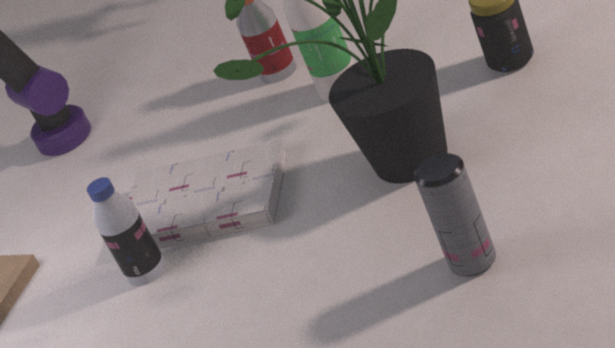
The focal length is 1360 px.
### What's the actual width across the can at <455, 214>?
Around 0.05 metres.

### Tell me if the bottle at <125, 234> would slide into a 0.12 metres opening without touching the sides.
Yes.

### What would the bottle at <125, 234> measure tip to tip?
Around 0.14 metres.

